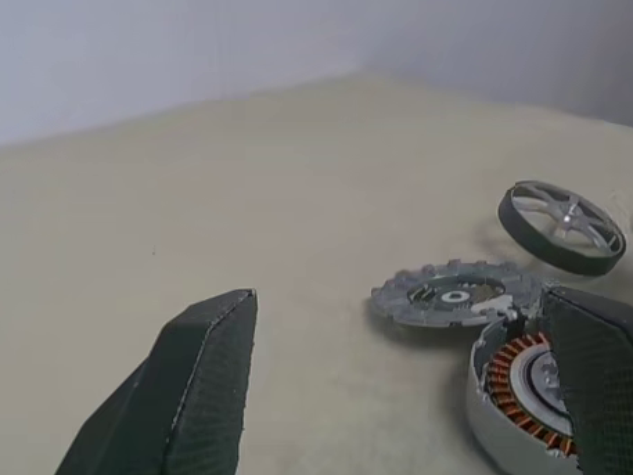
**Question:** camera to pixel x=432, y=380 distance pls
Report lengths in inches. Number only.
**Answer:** 9.4

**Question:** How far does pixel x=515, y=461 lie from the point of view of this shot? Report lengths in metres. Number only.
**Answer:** 0.184

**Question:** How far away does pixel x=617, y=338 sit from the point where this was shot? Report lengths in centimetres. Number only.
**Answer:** 7.4

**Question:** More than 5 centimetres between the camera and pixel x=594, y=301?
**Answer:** Yep.

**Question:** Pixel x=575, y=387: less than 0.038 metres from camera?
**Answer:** Nope.

